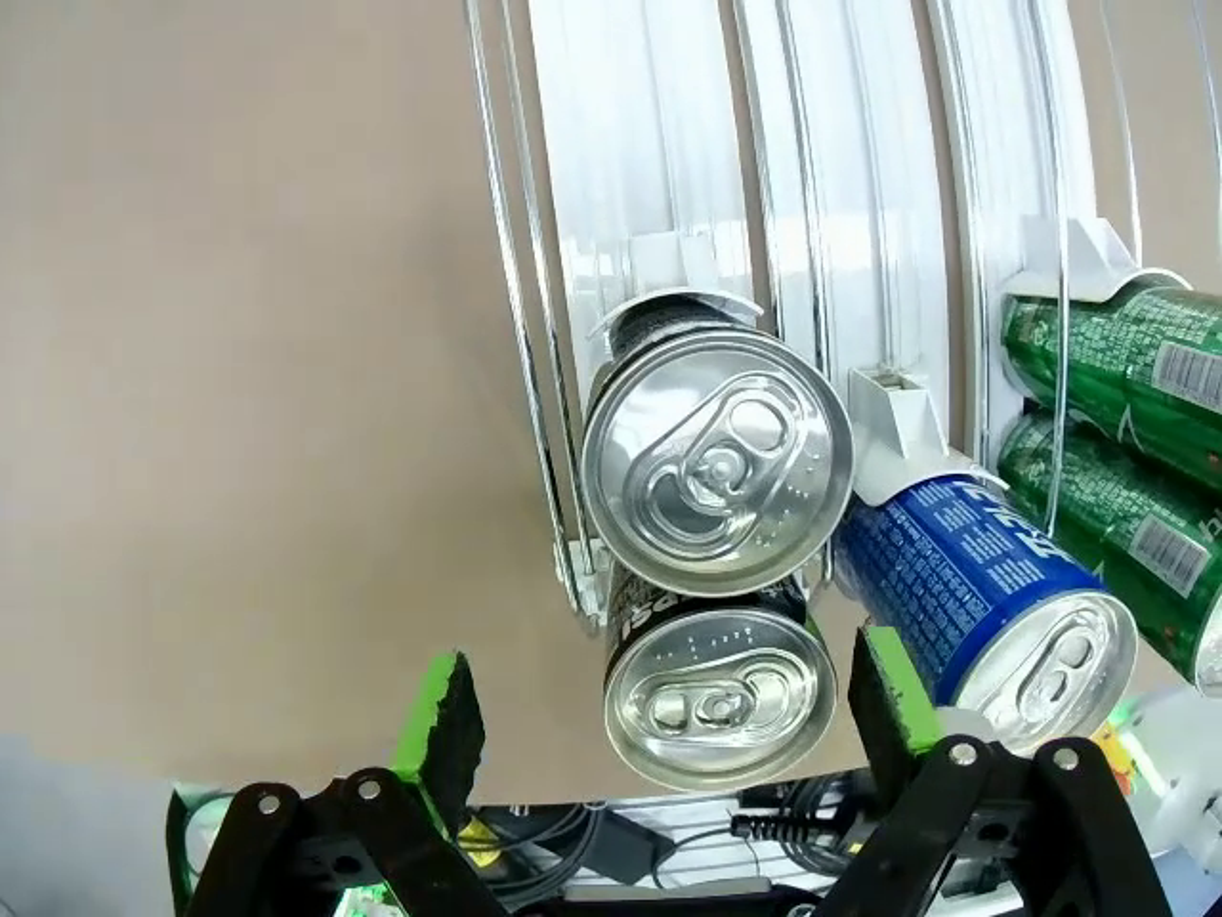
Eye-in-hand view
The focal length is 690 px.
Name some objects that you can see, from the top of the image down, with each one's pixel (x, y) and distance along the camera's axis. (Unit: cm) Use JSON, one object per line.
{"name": "green soda can", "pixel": [1146, 362], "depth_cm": 14.4}
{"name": "green soda can", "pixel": [1142, 530], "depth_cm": 15.4}
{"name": "blue soda can", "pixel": [995, 619], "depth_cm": 12.4}

